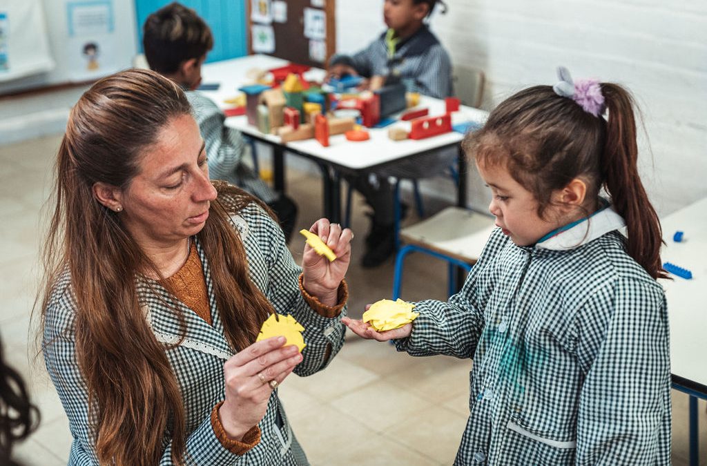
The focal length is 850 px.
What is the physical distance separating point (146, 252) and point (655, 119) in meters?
2.87

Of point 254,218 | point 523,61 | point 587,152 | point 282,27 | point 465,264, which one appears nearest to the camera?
point 587,152

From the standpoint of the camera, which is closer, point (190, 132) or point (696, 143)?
point (190, 132)

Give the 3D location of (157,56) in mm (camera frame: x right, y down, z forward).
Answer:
(-817, -732, 3543)

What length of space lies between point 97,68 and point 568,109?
5500 millimetres

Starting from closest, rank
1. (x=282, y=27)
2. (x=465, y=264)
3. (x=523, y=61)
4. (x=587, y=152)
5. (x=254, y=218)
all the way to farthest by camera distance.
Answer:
1. (x=587, y=152)
2. (x=254, y=218)
3. (x=465, y=264)
4. (x=523, y=61)
5. (x=282, y=27)

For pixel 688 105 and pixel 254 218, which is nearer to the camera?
pixel 254 218

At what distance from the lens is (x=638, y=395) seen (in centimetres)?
143

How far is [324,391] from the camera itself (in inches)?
131

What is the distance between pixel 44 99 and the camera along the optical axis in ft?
20.5

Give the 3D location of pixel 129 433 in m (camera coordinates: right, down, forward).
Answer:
(-0.42, 0.37, 1.59)

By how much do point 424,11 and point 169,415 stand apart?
3.15 meters

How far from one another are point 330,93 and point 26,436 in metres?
3.32

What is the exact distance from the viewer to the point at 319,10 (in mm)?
5262

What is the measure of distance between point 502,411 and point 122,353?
0.72 metres

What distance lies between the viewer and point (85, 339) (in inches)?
62.3

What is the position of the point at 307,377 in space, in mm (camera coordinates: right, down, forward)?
(-185, 585, 3438)

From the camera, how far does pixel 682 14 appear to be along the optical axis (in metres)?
3.66

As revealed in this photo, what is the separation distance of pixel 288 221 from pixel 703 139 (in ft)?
6.25

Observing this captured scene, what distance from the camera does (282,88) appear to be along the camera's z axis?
3855mm

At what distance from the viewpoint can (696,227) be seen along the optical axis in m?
2.74

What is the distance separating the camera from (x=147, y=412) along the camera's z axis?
5.17 feet
